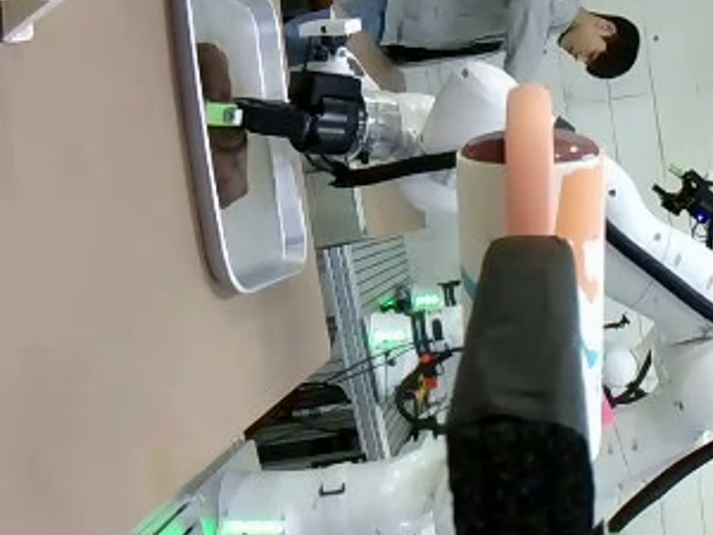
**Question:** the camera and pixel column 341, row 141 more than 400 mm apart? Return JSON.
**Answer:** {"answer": true}

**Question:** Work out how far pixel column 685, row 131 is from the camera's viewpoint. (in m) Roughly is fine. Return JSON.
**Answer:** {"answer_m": 3.93}

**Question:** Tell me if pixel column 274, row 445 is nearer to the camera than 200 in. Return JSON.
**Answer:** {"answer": true}

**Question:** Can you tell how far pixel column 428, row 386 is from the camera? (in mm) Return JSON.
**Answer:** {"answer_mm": 2540}

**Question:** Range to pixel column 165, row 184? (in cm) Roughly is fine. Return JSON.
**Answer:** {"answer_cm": 78}

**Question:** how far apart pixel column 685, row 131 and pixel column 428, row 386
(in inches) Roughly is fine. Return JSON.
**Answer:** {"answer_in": 87}

